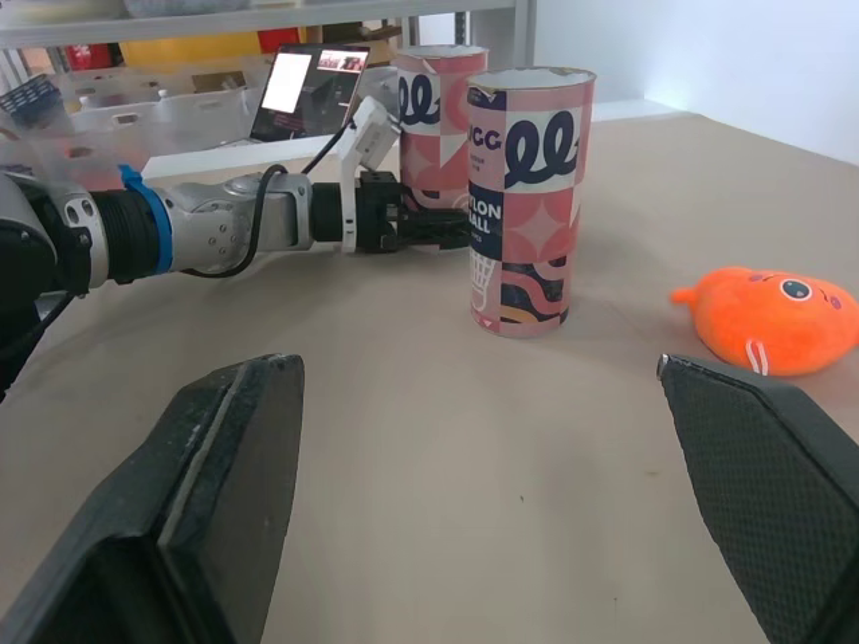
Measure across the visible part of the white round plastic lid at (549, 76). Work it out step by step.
Actual size ≈ 6.6 cm
Endpoints: (470, 80), (595, 75)
Size in pixels = √((595 - 470)² + (80 - 75)²) = 125 px
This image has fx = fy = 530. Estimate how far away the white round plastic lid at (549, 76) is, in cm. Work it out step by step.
Distance from the camera = focal length · actual size / size in pixels = 530 · 6.6 / 125 = 28.0 cm
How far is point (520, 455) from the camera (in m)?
0.255
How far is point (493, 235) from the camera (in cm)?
29.9
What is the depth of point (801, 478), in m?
0.064
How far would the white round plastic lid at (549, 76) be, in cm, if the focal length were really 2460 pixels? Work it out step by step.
Distance from the camera = focal length · actual size / size in pixels = 2460 · 6.6 / 125 = 129.9 cm
